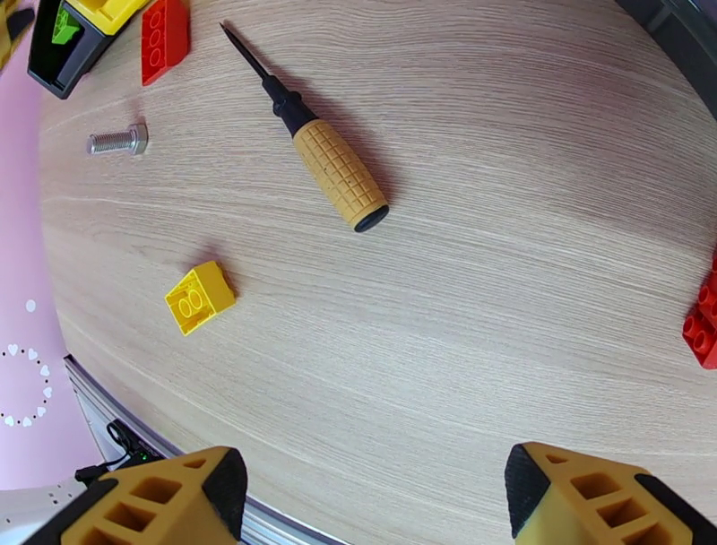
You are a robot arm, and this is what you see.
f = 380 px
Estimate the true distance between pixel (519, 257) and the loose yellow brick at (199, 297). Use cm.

19.0 cm

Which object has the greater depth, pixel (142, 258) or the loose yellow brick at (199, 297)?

Pixel (142, 258)

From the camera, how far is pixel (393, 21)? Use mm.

143 mm

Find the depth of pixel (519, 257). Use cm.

15.7 cm

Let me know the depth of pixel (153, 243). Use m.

0.259 m

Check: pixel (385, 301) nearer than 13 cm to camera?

No

